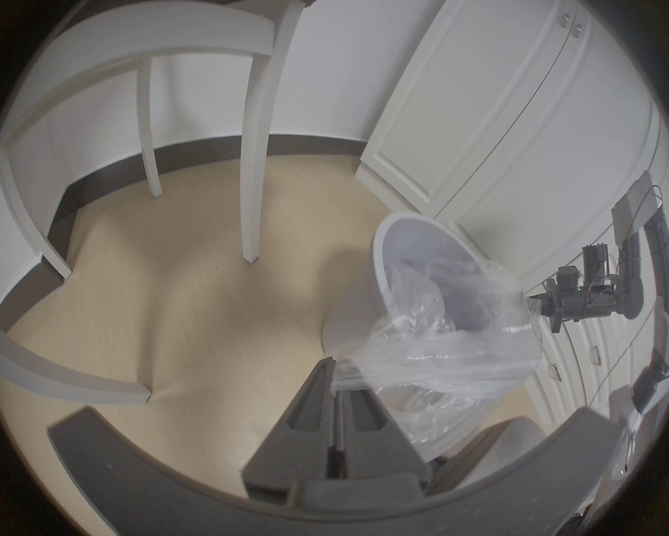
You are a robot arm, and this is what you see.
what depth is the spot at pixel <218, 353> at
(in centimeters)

Approximately 25.5cm

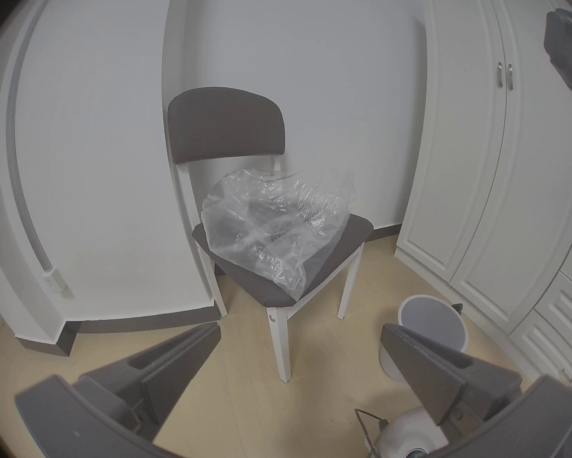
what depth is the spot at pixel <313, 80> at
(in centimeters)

Approximately 63.2cm

